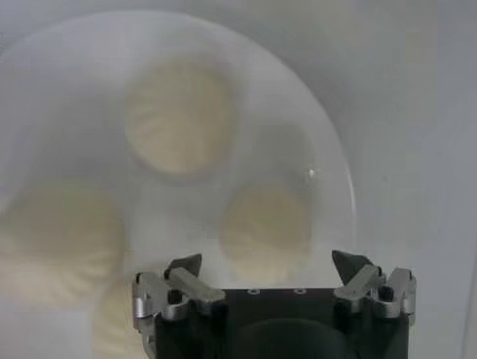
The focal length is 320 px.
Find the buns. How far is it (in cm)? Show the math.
Pixel: (178, 117)
Edges: (180, 58), (180, 176)
Apparent size = 176 - 58 = 118 px
Real size ≈ 8.8 cm
Depth = focal length * real size / apparent size = 320 * 8.8 / 118 = 23.9 cm
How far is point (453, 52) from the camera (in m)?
0.348
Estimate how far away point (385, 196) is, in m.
0.325
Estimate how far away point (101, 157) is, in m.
0.234
